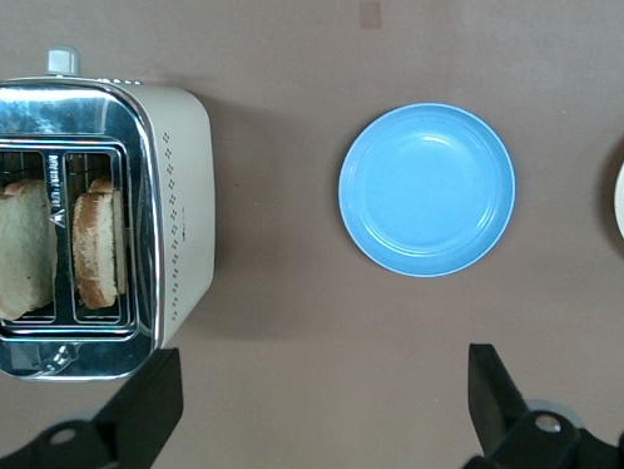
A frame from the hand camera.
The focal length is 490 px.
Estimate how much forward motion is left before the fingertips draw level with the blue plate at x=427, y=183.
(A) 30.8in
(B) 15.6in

(B)

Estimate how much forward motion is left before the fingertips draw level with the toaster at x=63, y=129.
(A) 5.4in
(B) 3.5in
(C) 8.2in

(C)

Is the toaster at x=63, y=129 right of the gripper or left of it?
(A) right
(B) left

(B)

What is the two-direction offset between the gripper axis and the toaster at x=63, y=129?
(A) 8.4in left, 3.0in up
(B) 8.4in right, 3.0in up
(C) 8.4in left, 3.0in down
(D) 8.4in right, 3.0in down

(A)

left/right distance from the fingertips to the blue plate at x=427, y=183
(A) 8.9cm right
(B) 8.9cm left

(A)

